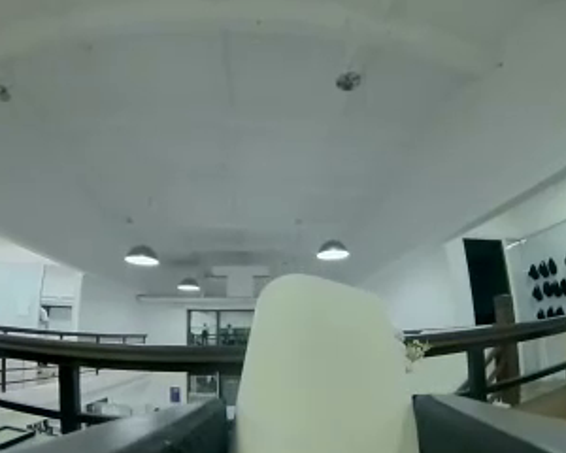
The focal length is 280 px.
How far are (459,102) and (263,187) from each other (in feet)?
9.26

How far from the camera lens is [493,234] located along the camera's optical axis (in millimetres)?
3900

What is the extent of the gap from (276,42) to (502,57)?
222.5 cm

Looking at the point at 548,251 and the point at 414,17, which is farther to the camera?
the point at 548,251

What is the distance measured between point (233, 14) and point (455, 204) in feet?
9.80

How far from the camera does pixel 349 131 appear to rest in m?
3.36

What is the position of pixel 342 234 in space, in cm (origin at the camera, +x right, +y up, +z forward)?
(117.0, -15.6, 552.6)

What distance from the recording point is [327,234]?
5509mm

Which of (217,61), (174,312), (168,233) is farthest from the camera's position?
(174,312)

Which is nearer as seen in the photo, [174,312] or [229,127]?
[229,127]

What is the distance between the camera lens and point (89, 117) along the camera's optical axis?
2898mm

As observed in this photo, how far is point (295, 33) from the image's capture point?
230.3 cm

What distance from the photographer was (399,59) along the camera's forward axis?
2511 millimetres

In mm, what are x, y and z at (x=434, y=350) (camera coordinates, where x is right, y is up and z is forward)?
(500, -404, 801)

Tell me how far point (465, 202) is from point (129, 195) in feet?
14.91

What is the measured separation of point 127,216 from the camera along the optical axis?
4500 millimetres

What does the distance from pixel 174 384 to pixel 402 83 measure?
7.47 metres

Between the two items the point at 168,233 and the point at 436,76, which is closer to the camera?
the point at 436,76

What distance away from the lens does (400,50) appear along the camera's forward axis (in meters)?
2.38

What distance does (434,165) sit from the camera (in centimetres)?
334.7

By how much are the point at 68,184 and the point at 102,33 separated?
7.206 ft

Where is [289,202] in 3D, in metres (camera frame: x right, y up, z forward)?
(0.102, 0.382, 4.565)

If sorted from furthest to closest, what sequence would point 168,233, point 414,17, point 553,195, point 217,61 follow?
point 168,233, point 553,195, point 217,61, point 414,17
